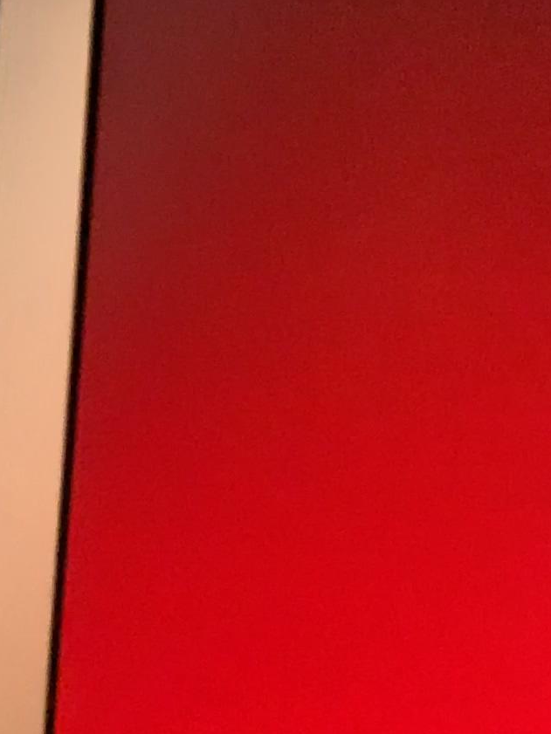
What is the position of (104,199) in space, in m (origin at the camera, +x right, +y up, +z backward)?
(-0.09, 0.09, -0.72)

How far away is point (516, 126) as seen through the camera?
0.73m

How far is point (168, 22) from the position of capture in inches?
27.9

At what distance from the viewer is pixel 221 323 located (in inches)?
28.9

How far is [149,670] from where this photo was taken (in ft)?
2.49

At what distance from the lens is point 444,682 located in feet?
2.52

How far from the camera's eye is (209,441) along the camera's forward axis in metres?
0.74

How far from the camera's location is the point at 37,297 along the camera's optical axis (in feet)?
2.38

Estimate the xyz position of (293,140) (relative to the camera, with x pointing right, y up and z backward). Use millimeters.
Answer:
(9, 119, -723)

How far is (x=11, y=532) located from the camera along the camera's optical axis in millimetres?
741

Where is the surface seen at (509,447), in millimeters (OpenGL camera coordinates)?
(126, -43, -753)

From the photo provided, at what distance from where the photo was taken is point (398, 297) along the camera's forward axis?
74 centimetres
